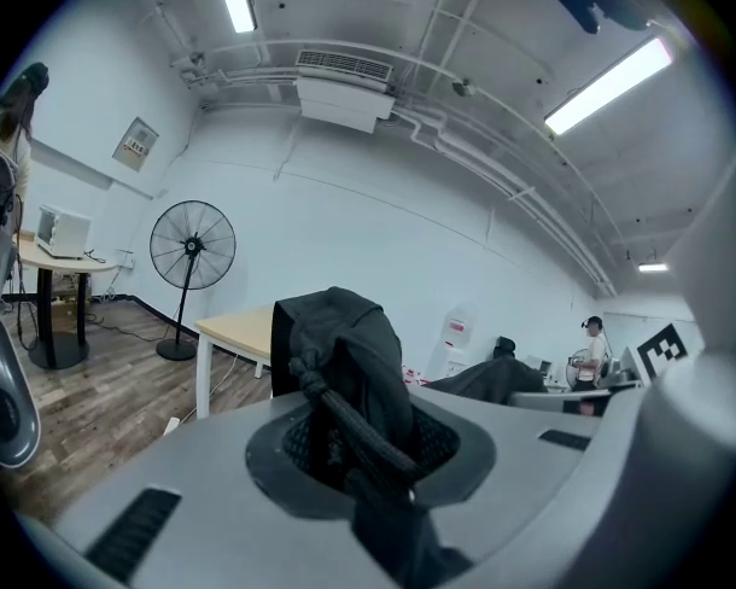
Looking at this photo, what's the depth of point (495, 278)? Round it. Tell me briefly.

2.1 m, roughly.

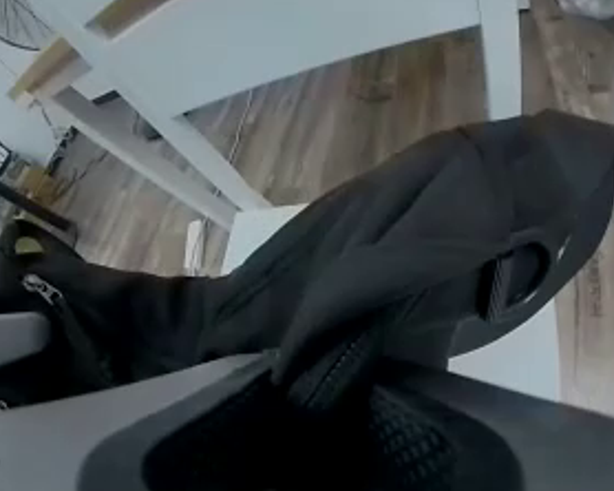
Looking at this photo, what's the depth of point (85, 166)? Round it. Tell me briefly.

2.1 m, roughly.

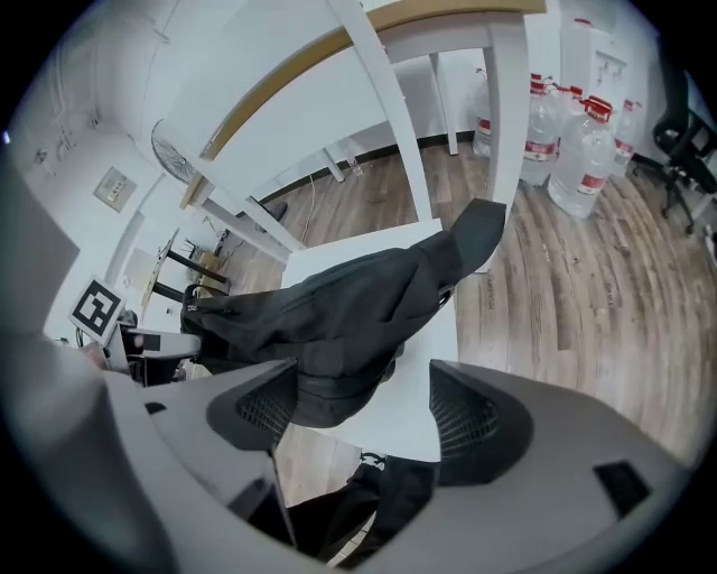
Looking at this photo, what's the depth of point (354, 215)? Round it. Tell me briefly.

1.1 m, roughly.

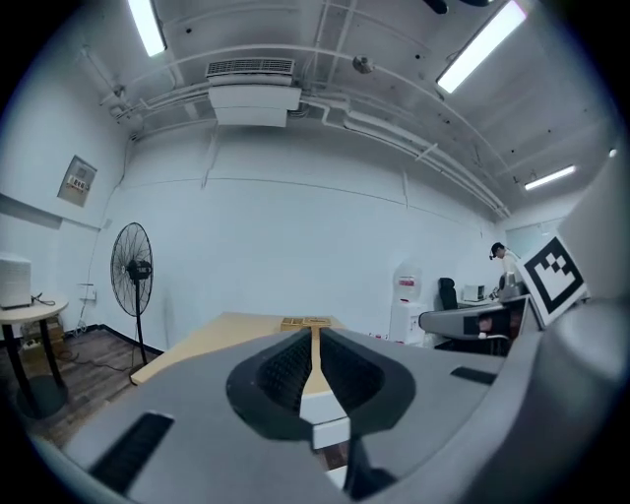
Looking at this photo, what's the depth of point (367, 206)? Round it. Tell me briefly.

1.7 m, roughly.

